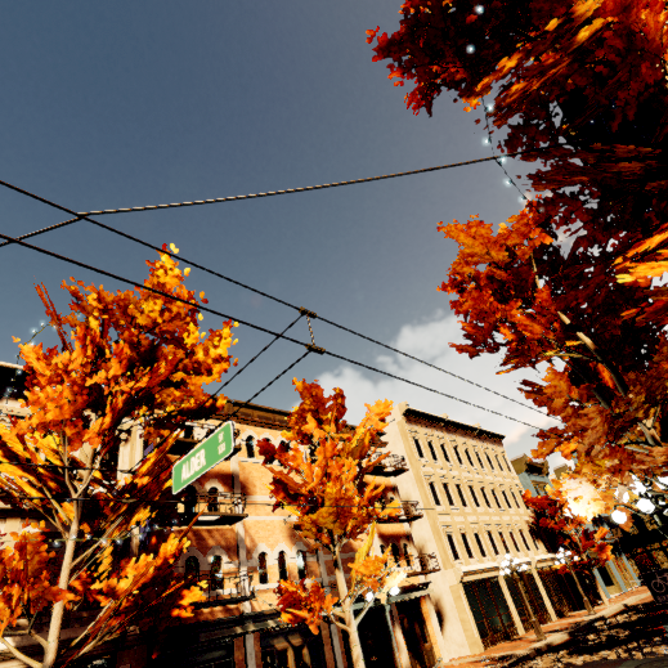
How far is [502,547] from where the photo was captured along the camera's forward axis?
26885 mm

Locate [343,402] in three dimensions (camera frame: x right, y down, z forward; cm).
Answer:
(32, 266, 1573)

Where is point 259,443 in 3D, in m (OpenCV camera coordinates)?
(-2.74, 4.02, 14.81)

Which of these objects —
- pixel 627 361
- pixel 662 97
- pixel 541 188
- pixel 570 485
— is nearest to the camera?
pixel 662 97

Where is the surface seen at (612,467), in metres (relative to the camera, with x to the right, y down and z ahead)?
(4.93, 2.40, 7.36)

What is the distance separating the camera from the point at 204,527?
49.3ft

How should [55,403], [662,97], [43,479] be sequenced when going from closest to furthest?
[662,97], [55,403], [43,479]

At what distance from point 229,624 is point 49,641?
7183mm

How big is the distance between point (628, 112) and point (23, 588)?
10.9 m

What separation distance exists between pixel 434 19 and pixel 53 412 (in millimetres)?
9933

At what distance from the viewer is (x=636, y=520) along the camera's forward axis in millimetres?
45065

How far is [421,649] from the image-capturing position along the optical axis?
750 inches

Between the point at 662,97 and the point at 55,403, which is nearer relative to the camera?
the point at 662,97

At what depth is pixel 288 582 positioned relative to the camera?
13.2 metres

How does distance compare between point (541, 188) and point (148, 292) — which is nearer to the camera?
point (541, 188)

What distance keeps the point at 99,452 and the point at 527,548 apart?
30.9m

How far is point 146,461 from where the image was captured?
11.5 m

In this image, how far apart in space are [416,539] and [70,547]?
1998 cm

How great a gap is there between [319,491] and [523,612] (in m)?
19.7

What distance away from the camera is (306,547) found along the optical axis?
17.7 m

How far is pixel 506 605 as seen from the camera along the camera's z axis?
23.8m

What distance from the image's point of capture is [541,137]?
6.34 metres

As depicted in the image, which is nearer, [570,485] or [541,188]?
[541,188]
